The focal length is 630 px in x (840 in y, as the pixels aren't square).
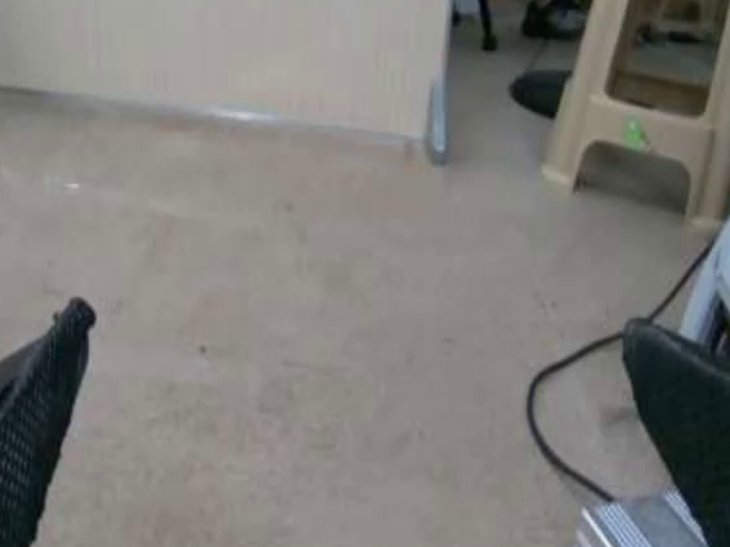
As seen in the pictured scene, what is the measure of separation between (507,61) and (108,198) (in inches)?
64.79

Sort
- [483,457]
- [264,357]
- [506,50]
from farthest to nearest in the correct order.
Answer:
[506,50], [264,357], [483,457]

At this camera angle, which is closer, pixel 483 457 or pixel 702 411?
pixel 702 411

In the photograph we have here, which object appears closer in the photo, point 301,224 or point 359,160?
point 301,224

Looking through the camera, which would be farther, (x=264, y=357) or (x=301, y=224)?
(x=301, y=224)

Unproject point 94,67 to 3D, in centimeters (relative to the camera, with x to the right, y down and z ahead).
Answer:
(-63.4, -36.2, 146.0)

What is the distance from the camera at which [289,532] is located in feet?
1.830

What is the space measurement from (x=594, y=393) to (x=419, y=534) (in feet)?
1.073

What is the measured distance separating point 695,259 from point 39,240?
1.101m

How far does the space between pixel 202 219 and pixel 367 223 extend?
286 millimetres

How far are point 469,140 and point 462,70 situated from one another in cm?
63.8

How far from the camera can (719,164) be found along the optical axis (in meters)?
1.243

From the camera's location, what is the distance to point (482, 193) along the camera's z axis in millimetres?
1305

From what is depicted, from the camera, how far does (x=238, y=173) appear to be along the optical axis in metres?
1.236

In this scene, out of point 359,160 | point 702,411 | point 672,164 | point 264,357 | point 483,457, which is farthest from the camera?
point 672,164

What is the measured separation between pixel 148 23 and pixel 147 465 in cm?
104.5

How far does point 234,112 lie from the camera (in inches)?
58.91

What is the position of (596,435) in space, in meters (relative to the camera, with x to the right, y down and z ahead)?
(0.263, 0.140, 0.731)

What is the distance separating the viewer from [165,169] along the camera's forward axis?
3.955 ft

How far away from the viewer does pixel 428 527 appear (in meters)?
0.587

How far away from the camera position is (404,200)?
48.45 inches

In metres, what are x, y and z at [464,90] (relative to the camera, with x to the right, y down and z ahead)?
(0.289, -0.403, 1.944)

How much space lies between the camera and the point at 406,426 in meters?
0.700
